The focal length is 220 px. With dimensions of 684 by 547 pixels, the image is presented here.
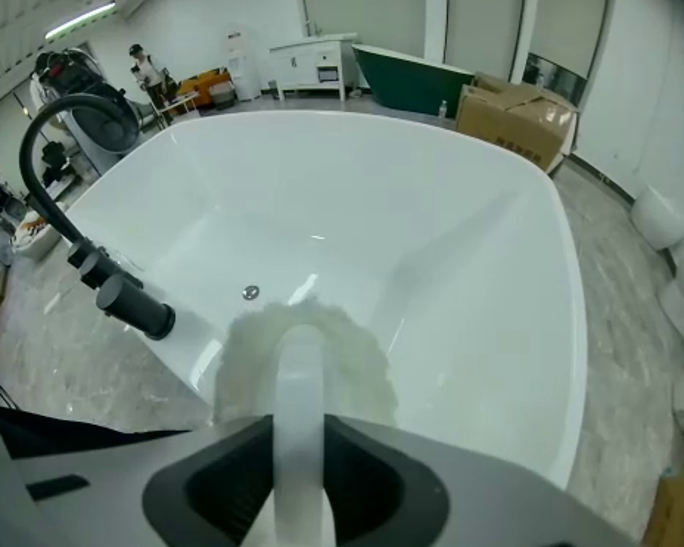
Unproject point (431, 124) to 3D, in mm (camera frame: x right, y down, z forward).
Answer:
(911, -1474, 2028)

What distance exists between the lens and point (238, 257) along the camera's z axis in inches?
34.94

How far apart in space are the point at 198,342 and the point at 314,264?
2.156 ft

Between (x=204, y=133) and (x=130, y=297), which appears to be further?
(x=204, y=133)

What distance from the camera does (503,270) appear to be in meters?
0.43

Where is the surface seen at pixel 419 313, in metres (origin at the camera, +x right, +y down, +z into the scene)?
(0.234, 0.115, 0.659)

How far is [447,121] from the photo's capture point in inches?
82.34

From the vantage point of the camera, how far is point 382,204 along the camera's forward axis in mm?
704

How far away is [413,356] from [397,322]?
15.0cm

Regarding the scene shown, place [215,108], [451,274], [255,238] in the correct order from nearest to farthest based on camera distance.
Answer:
[451,274] → [255,238] → [215,108]

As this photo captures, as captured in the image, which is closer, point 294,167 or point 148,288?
point 148,288

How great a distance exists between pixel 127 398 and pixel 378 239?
1.23 m

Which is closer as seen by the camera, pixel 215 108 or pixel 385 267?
pixel 385 267

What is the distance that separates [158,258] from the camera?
0.86 m

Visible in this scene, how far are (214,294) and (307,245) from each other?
0.43 m

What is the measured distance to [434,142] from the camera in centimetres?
53.8

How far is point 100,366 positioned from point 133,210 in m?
0.80

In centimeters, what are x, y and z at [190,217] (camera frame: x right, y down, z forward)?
(-75.5, -31.3, 97.3)

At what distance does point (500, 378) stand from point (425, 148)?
547mm

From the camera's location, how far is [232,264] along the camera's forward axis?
867 millimetres

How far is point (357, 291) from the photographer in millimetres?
787

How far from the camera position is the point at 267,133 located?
2.258 ft

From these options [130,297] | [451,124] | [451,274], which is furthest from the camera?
[451,124]
